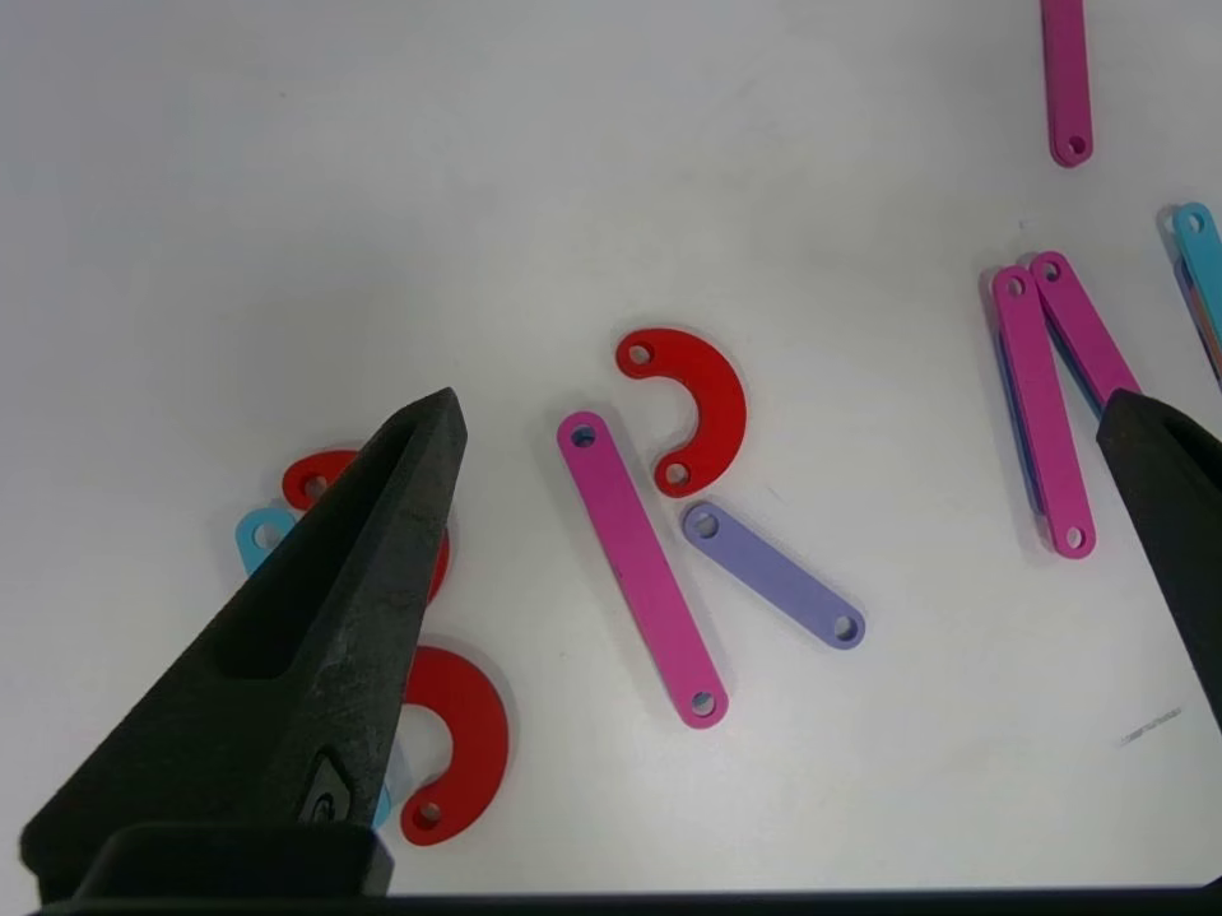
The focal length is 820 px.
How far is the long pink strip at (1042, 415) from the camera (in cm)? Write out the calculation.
True size ≈ 12.9 cm
Endpoints: (1007, 268), (1076, 557)
Size in the image = √((1076 − 1007)² + (557 − 268)²) = 297 px
Depth = focal length × true size ÷ size in the image = 820 × 12.9 ÷ 297 = 35.6 cm
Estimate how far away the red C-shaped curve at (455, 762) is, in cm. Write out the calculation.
True size ≈ 6.4 cm
Endpoints: (453, 836), (458, 656)
Size in the image = √((458 − 453)² + (836 − 656)²) = 180 px
Depth = focal length × true size ÷ size in the image = 820 × 6.4 ÷ 180 = 29.2 cm
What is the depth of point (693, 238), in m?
0.345
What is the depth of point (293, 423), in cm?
30.6
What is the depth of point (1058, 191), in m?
0.382
